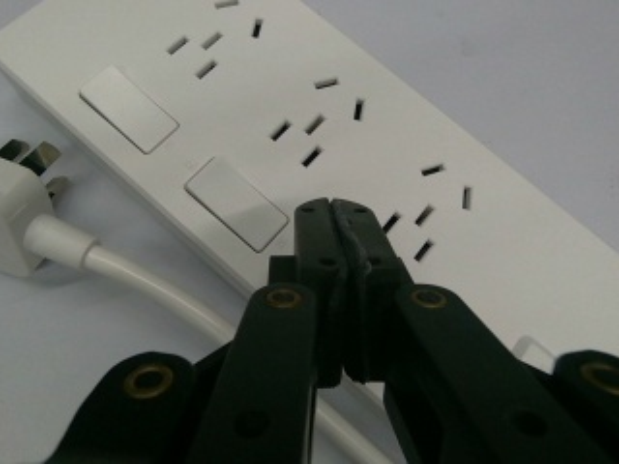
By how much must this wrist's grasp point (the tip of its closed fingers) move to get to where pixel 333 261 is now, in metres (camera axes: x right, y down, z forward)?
(-0.003, 0.004, -0.032)

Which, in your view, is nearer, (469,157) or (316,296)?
(316,296)

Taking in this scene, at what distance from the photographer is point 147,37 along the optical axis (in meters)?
0.13

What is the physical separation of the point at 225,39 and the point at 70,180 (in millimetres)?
71

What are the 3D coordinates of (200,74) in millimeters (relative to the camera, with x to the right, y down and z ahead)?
(-35, -50, 132)

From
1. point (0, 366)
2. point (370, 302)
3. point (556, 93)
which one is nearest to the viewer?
point (370, 302)

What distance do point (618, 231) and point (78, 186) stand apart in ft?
0.65

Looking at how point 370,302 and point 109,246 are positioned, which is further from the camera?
point 109,246

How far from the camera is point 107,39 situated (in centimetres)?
13.0

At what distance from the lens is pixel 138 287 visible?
11.7cm

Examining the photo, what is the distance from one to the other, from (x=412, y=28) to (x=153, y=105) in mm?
114

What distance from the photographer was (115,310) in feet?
0.43

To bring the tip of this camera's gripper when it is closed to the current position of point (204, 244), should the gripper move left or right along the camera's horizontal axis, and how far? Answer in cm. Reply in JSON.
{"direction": "left", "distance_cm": 3.7}

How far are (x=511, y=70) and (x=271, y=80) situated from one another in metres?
0.11

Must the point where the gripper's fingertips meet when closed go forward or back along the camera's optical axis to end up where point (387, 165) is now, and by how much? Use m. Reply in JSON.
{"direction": "forward", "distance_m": 0.018}

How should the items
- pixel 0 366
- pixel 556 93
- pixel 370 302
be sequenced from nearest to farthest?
pixel 370 302 → pixel 0 366 → pixel 556 93

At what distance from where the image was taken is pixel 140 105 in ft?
0.41

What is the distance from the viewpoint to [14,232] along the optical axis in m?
0.11

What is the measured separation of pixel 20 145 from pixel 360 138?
11.1 centimetres

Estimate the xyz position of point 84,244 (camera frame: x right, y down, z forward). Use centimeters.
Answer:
(-6.3, 0.4, 11.6)

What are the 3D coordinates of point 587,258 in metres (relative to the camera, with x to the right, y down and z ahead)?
(0.086, 0.008, 0.130)

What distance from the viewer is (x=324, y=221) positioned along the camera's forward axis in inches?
3.66

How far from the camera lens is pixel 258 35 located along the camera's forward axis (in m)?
0.14

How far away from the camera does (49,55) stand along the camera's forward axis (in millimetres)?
126

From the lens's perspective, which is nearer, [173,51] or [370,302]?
[370,302]

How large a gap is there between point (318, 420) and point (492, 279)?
65 mm

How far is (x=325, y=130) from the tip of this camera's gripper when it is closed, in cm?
3.9
